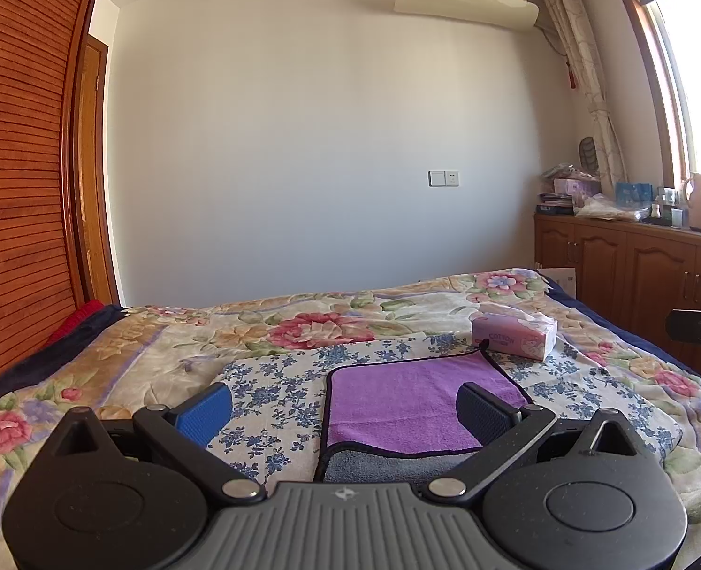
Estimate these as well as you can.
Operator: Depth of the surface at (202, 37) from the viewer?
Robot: Its depth is about 150.1 cm.
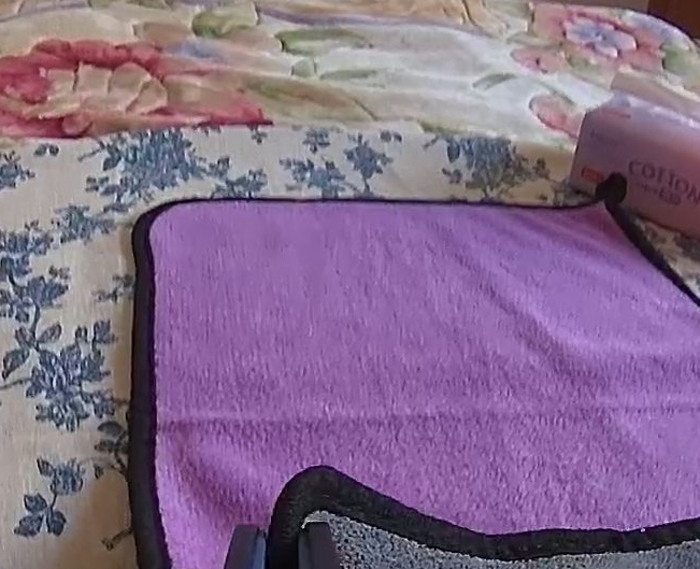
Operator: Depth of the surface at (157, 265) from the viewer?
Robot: Its depth is about 36.3 cm.
